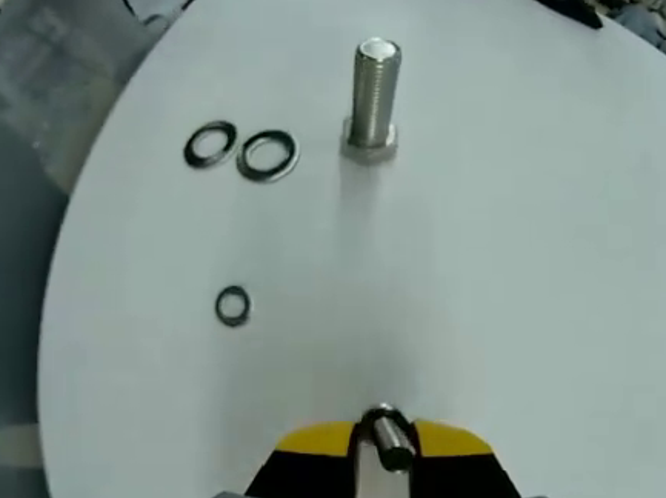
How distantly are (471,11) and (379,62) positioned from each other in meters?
0.236

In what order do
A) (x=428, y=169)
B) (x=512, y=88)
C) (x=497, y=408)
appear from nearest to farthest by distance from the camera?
(x=497, y=408), (x=428, y=169), (x=512, y=88)

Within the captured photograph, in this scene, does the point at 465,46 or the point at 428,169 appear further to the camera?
the point at 465,46

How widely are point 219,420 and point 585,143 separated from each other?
0.285m

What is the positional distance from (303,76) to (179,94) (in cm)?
9.3

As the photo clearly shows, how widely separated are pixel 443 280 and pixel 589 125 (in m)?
0.190

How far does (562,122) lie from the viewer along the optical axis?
183 millimetres

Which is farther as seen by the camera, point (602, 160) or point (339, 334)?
point (602, 160)

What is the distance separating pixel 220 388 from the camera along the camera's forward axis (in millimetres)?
132

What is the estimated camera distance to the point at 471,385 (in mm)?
127

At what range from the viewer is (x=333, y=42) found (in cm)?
21.4

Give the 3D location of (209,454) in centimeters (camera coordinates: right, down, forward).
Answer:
(-6.0, 9.1, 12.1)

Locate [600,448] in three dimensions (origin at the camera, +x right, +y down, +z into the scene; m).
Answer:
(0.143, 0.106, 0.106)

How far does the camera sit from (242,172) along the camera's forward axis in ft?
0.560

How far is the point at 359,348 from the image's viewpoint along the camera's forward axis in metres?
0.136

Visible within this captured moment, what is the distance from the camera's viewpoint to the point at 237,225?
0.160m

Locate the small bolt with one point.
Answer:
(388, 435)

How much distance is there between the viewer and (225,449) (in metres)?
0.122

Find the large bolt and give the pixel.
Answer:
(371, 97)
